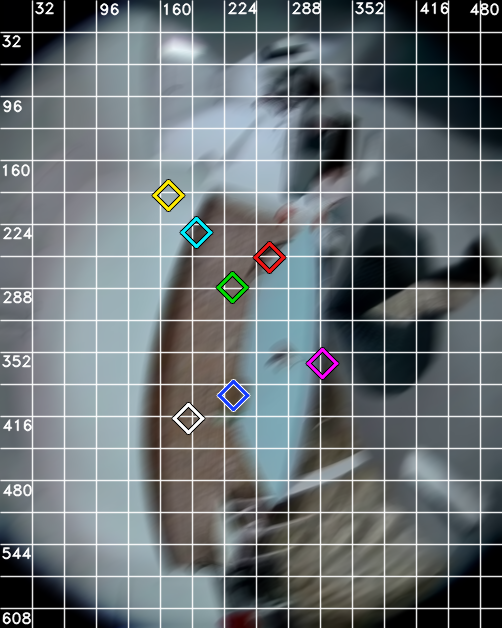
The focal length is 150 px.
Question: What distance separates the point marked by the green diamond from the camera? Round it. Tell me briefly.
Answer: That's 1.2 m.

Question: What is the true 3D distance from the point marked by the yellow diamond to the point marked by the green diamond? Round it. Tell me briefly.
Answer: It comes to 1.1 m.

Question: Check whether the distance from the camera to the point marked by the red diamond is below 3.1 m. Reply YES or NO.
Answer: YES

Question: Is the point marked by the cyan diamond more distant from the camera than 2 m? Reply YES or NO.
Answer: NO

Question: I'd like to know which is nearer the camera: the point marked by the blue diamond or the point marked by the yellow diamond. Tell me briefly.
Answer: The point marked by the blue diamond is closer.

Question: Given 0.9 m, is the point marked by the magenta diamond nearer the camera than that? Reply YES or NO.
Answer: NO

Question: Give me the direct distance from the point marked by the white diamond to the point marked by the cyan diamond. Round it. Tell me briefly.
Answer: I'd say 1.6 m.

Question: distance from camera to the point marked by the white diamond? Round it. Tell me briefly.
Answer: 1.0 m or so.

